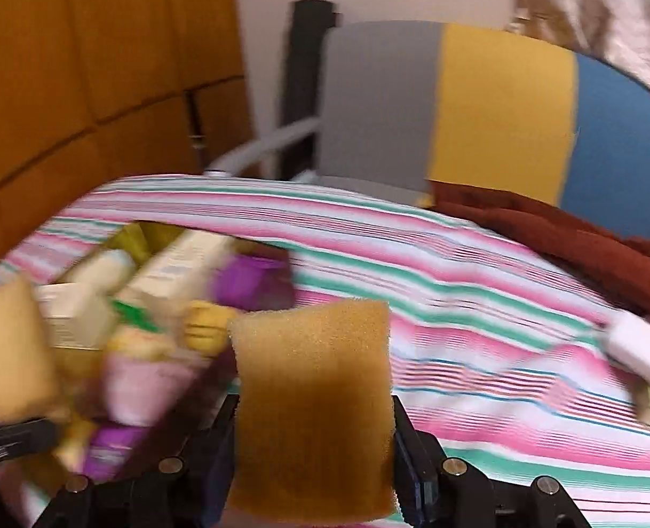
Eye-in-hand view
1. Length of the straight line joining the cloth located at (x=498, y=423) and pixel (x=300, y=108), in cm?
110.3
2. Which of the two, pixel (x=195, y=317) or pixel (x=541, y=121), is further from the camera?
pixel (x=541, y=121)
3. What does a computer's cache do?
It keeps frequently used data close at hand so it can be fetched faster.
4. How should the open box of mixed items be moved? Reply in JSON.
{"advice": "Keep it level and support it from below so nothing spills out."}
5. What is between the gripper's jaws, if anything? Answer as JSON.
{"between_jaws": "tan, sponge-like block"}
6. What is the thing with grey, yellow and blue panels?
A chair backrest
